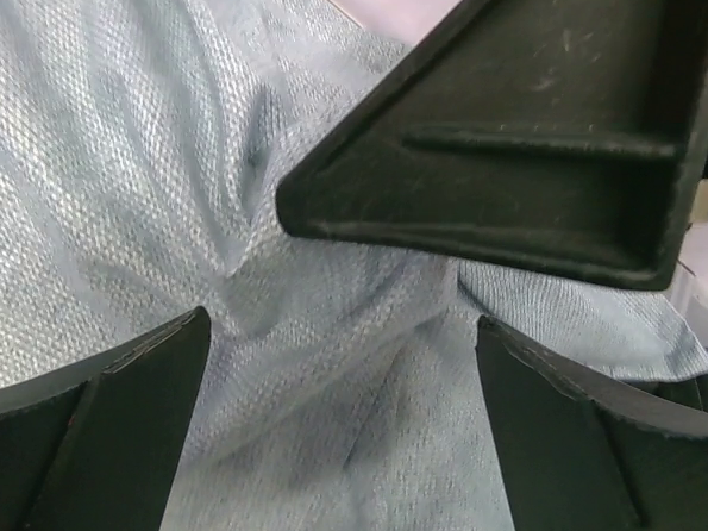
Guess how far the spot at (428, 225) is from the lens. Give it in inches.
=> Looks like 3.9 inches.
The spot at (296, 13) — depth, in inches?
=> Somewhere near 10.2 inches.
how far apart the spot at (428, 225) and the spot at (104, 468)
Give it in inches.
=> The distance is about 3.2 inches.
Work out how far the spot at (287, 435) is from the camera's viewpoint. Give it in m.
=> Approximately 0.209 meters.
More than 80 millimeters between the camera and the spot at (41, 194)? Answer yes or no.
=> Yes.
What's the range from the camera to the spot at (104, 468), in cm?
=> The depth is 9.0 centimeters.
